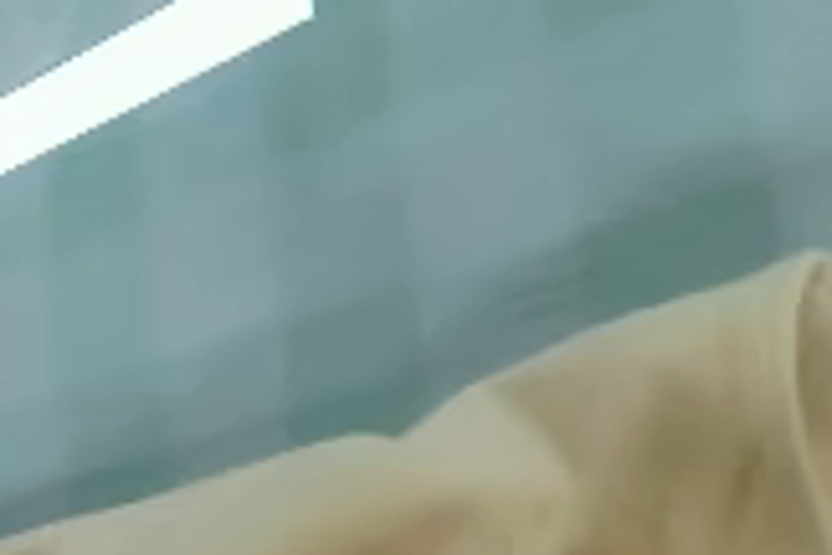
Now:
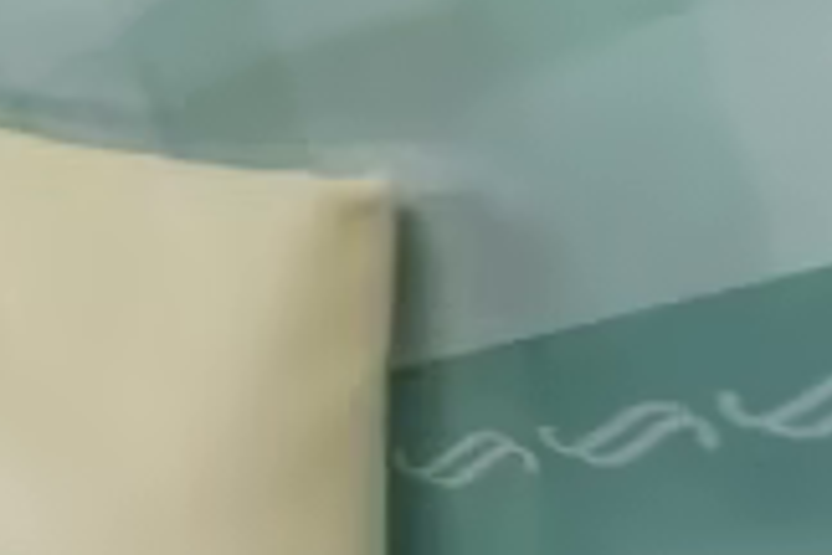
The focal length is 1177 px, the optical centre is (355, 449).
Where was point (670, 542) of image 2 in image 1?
out of view
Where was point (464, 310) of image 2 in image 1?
out of view
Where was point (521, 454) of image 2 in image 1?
out of view
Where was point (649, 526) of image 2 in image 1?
out of view
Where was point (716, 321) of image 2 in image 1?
out of view
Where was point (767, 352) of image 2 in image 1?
out of view
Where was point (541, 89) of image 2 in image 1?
out of view
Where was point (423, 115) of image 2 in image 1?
out of view
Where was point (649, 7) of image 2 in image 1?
out of view
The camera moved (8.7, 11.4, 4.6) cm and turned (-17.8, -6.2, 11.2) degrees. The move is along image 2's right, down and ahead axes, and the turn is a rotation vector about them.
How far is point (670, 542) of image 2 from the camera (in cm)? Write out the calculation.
In image 1: out of view, so can't triangulate
Depth by eye ≈ 19.4 cm
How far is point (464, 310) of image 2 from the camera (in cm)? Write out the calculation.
In image 1: out of view, so can't triangulate
Depth by eye ≈ 20.8 cm
